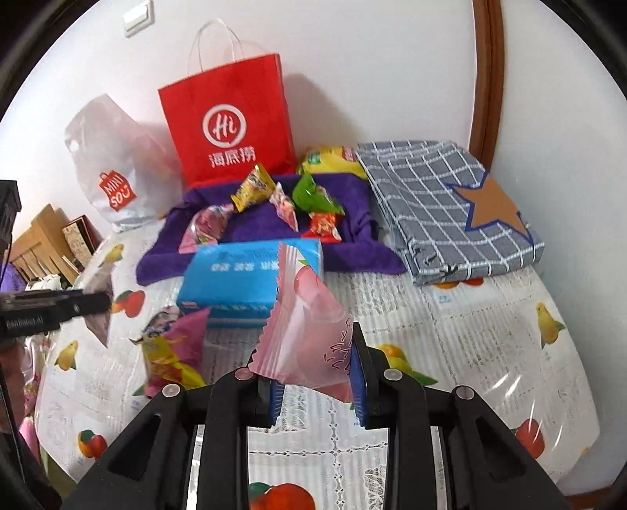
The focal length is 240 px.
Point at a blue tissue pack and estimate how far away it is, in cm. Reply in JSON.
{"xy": [243, 274], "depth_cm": 23.4}
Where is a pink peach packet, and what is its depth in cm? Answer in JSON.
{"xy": [309, 325], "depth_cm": 8.6}
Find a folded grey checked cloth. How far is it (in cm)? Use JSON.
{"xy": [450, 207], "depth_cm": 35.1}
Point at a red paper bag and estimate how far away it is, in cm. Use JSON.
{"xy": [229, 121], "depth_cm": 35.1}
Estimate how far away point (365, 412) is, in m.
0.063
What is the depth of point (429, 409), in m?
0.061
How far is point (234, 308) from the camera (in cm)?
22.2
